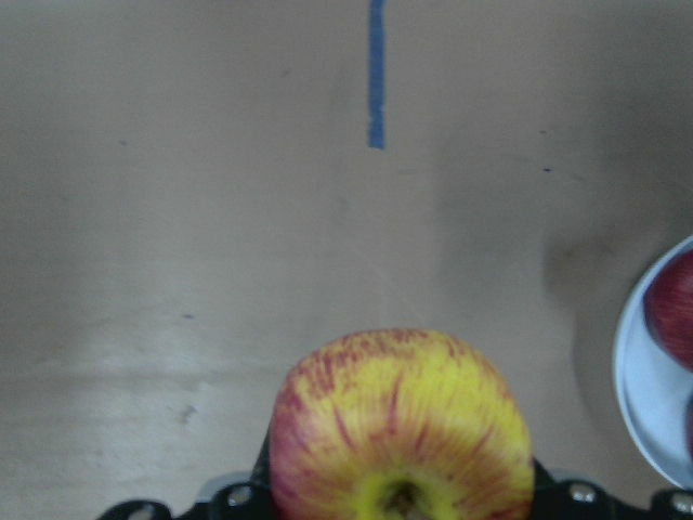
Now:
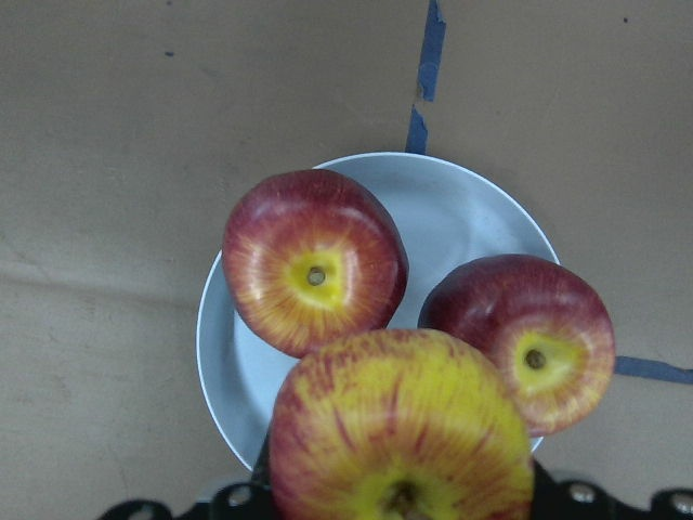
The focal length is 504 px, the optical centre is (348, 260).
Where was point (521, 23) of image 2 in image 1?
out of view
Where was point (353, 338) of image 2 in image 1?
moved
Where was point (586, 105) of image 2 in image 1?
out of view
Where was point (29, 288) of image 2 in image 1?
hidden
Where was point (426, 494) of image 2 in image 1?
moved
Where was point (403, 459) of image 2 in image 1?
moved
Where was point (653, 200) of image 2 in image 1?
out of view
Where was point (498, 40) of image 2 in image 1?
out of view
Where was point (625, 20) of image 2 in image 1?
out of view
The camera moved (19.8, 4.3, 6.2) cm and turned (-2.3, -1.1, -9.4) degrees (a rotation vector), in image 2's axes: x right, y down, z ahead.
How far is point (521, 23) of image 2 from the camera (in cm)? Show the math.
Match in image 1: out of view, so can't triangulate
Estimated depth: about 25.1 cm
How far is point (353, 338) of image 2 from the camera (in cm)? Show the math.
Match in image 1: it moved, so can't triangulate
Estimated depth: about 13.7 cm
